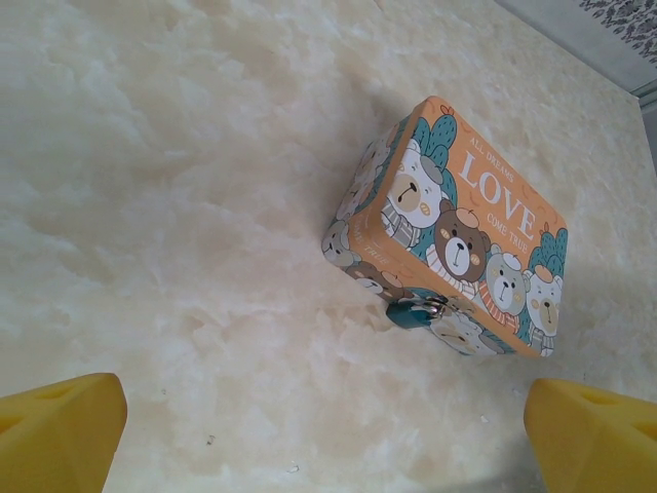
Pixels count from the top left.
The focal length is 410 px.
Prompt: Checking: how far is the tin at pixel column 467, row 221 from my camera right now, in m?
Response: 0.275m

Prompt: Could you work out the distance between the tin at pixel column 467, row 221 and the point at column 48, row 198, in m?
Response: 0.254m

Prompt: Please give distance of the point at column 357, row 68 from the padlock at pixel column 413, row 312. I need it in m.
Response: 0.223m

